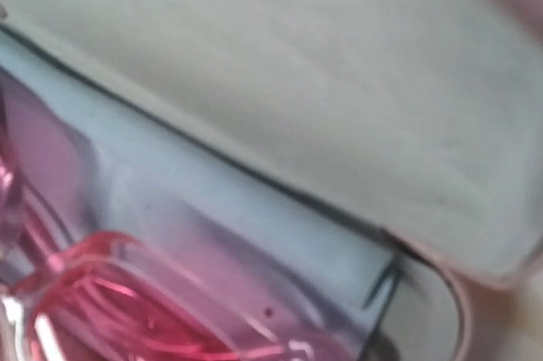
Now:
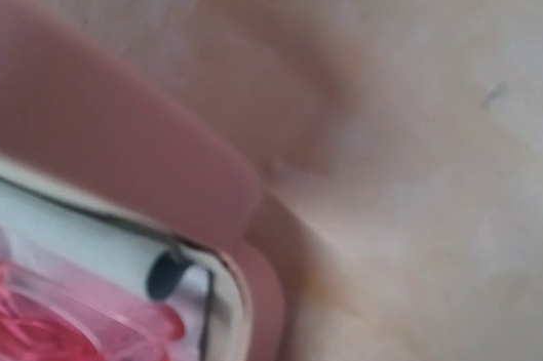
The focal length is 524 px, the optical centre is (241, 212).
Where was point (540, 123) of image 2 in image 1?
out of view
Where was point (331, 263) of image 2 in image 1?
[528, 296]
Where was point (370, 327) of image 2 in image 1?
out of view
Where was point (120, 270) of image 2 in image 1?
[341, 272]
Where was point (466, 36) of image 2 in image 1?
out of view
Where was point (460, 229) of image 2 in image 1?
out of view
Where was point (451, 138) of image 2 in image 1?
out of view
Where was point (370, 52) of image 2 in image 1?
out of view
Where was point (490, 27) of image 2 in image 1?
out of view
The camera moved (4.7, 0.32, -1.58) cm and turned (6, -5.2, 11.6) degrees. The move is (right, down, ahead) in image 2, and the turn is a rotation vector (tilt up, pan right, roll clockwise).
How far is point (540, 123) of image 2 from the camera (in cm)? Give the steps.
In image 1: out of view, so can't triangulate
Depth by eye ≈ 7.9 cm
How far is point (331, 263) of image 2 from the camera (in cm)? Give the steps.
In image 1: (528, 296)
Lens distortion: too large to triangulate
Depth by eye ≈ 9.8 cm
